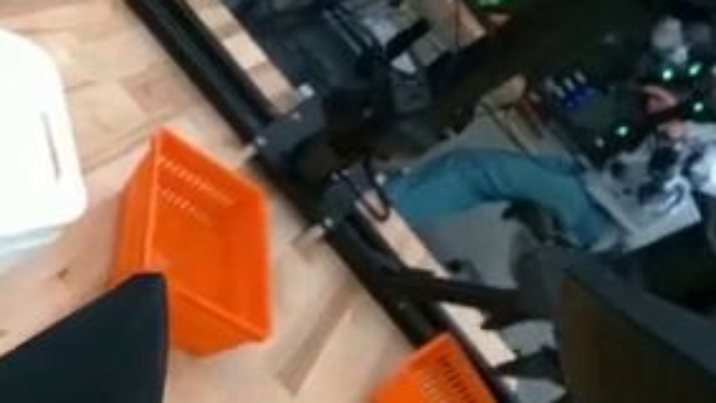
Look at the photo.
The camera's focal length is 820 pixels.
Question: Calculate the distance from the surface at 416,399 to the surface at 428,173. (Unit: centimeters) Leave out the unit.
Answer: 214

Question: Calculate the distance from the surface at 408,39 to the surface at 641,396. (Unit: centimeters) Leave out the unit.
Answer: 305

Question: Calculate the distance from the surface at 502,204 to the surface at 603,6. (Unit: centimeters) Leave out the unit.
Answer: 237

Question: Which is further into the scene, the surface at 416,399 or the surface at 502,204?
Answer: surface at 502,204

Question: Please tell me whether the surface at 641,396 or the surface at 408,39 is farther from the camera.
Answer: surface at 408,39

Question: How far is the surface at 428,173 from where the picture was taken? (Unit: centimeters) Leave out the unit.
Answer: 285

